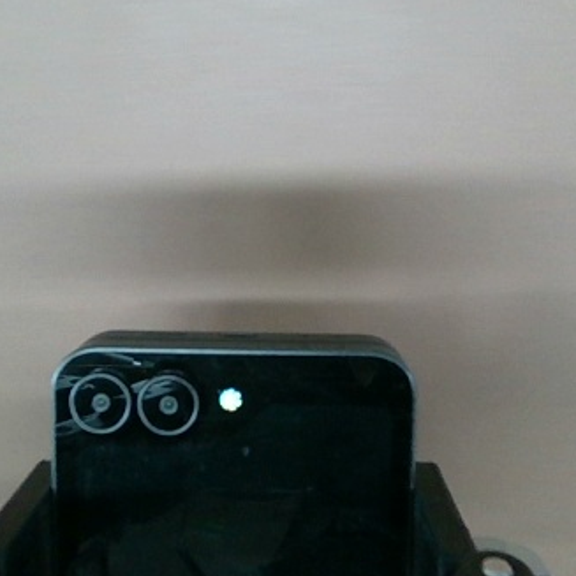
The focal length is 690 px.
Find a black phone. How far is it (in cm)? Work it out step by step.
Pixel: (233, 469)
Edges: (55, 487), (411, 487)
Size in the image = 411 - 55 = 356 px
True size ≈ 6.8 cm
Distance from the camera = focal length * true size / size in the image = 690 * 6.8 / 356 = 13.2 cm
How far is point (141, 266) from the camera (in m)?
0.218
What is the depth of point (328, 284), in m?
0.217
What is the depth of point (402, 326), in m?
0.219
